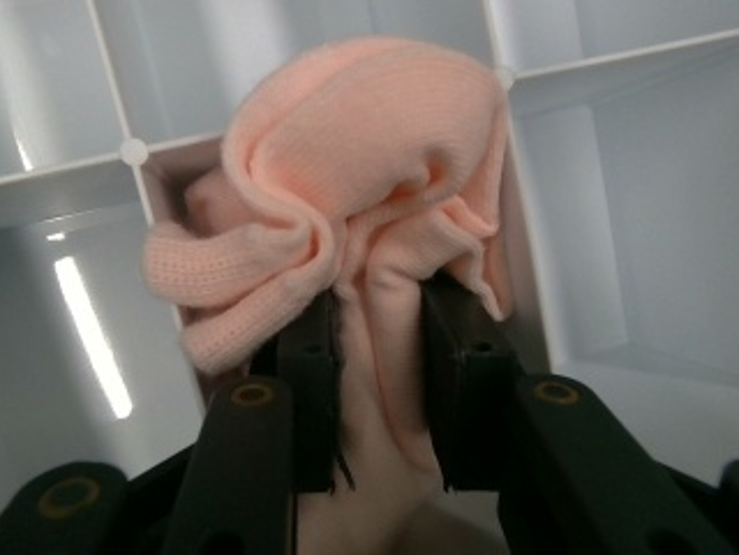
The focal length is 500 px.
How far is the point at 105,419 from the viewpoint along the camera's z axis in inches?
4.73

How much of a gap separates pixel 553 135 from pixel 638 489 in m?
0.113

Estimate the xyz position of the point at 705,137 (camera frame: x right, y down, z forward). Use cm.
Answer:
(7.5, -3.1, 11.7)

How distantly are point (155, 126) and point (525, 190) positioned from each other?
0.099m

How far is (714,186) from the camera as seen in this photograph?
0.119 meters

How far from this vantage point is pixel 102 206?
11.2 centimetres

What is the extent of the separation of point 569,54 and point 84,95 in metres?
0.127

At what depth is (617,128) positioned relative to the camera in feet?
0.457

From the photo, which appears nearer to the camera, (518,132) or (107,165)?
(107,165)

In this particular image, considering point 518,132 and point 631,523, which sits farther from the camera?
point 518,132

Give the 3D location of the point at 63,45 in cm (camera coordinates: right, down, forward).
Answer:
(-7.1, -5.4, 11.1)

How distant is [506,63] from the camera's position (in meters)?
0.139

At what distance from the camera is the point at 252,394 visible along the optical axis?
0.065 metres

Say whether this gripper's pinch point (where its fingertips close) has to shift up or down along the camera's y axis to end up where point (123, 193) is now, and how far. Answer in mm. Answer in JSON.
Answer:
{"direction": "up", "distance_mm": 24}

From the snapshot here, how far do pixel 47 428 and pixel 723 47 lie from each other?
0.169 m

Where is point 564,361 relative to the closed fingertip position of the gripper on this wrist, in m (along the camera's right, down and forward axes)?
(0.056, 0.018, 0.037)

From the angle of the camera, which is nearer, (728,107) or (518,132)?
(728,107)

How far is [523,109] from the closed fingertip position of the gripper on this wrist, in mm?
62

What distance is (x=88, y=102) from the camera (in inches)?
4.46

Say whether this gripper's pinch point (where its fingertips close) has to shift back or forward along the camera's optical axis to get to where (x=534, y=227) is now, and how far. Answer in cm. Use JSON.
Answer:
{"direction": "forward", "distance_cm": 3.2}

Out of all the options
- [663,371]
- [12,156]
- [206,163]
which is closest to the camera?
[206,163]

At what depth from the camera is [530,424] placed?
62 millimetres

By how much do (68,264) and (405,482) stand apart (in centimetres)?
9.2

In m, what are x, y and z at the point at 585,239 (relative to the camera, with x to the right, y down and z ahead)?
(0.062, -0.011, 0.149)

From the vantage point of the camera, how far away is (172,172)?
0.070m

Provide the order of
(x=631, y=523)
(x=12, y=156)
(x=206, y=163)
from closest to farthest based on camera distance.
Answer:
(x=631, y=523) < (x=206, y=163) < (x=12, y=156)

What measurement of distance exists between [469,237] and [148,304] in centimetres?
8.3
